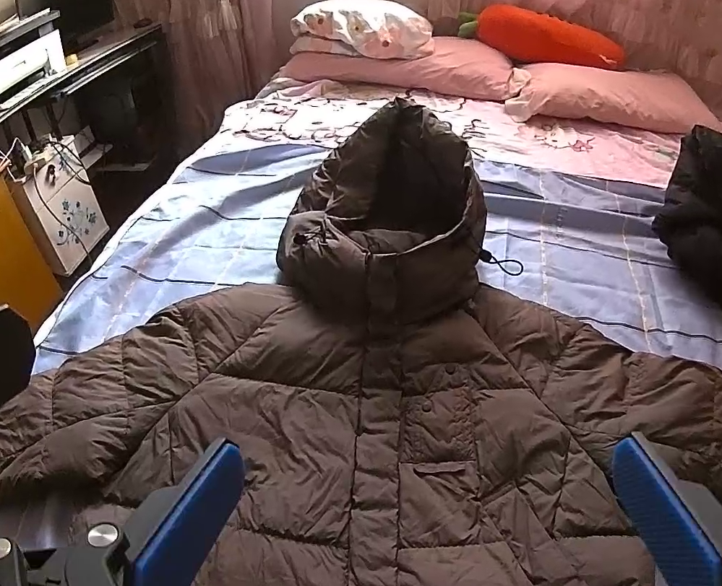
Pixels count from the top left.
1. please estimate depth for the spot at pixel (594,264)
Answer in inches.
It's roughly 23.8 in from the lens.
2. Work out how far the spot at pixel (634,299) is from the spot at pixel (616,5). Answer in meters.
Looks like 1.145 m.
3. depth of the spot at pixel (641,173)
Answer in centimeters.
Looks like 78.4 cm.
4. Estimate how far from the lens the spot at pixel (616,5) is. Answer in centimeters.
103.8 cm from the camera.
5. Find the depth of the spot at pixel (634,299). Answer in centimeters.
I'd estimate 55.1 cm.
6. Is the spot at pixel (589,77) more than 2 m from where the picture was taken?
no
